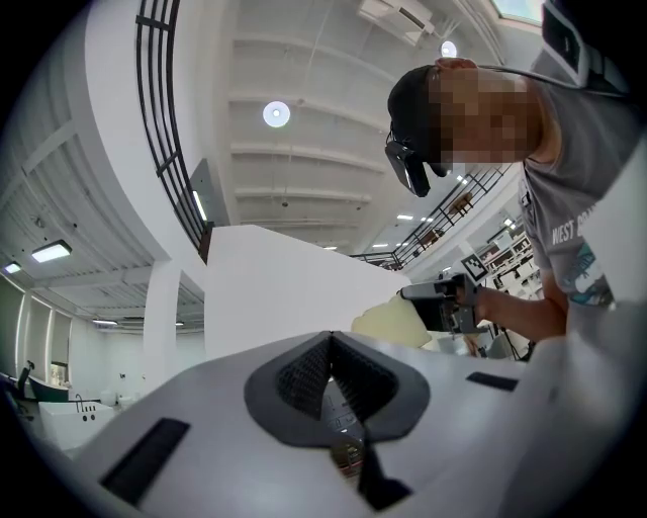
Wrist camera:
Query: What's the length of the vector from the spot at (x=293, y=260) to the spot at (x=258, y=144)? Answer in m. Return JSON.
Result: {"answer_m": 3.79}
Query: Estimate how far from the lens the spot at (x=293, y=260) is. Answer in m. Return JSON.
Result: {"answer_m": 2.66}
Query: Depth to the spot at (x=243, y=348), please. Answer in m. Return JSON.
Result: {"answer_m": 1.70}
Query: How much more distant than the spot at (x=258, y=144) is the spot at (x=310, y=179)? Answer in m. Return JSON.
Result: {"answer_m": 1.46}
